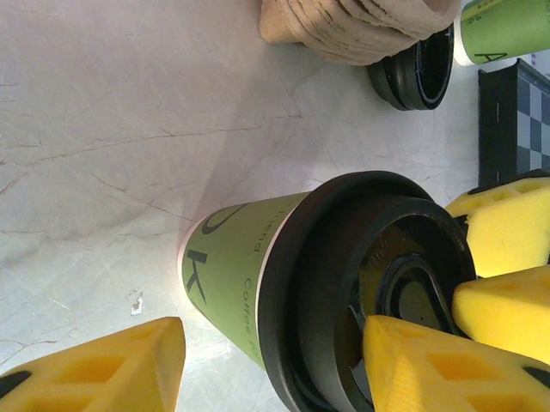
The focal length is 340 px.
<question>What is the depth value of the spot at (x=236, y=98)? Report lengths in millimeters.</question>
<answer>209 millimeters.</answer>
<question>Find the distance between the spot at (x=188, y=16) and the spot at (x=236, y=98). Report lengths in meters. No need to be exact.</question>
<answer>0.05 meters.</answer>
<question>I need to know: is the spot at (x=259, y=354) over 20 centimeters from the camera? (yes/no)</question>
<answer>No.</answer>
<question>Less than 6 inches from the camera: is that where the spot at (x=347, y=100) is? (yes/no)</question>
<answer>No.</answer>
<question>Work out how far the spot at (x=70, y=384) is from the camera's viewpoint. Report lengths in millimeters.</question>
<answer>59 millimeters.</answer>
